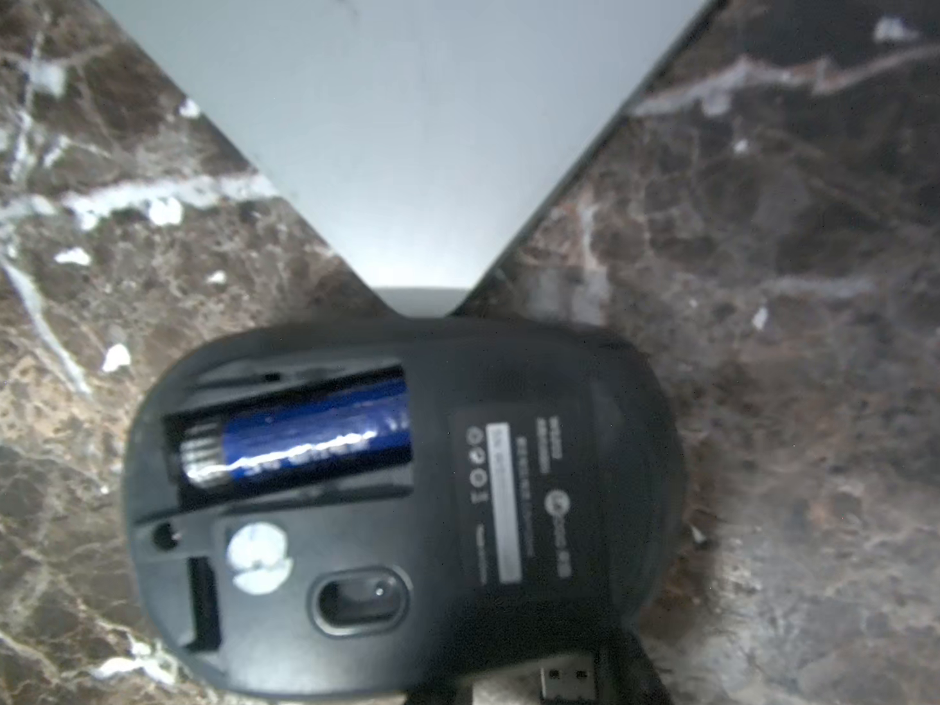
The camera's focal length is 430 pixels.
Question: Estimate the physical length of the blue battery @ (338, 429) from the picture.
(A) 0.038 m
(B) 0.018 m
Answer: (A)

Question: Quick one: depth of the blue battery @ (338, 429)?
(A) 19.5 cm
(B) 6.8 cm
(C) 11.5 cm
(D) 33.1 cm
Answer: (B)

